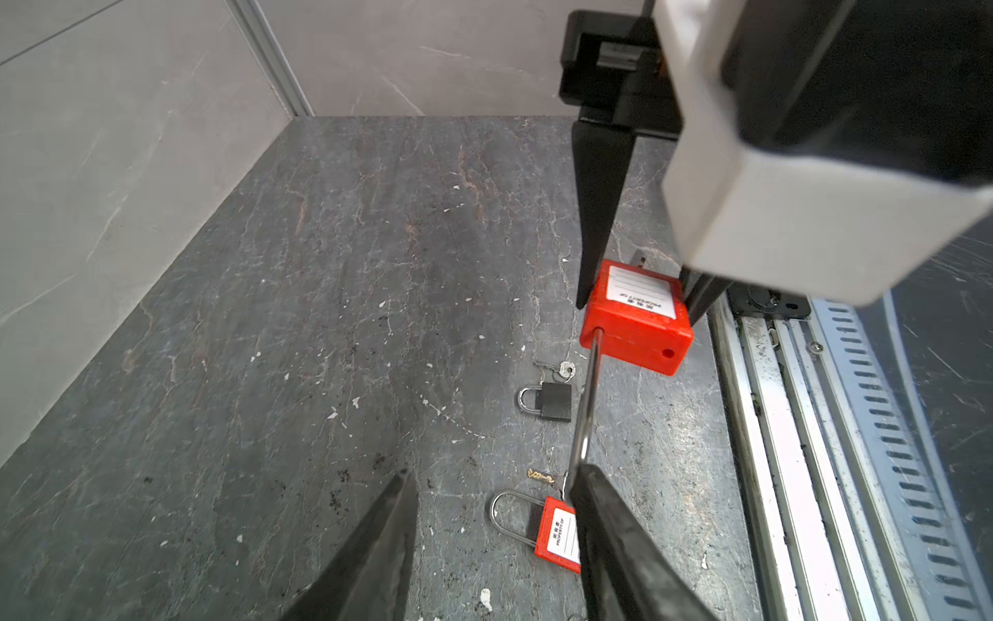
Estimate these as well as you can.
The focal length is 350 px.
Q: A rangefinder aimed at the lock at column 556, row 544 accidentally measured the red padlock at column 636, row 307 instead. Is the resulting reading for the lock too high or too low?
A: too low
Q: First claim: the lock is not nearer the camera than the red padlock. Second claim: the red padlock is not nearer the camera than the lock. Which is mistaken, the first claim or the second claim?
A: the second claim
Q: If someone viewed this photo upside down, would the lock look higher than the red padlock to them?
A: yes
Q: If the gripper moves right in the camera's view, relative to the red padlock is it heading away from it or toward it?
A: toward it
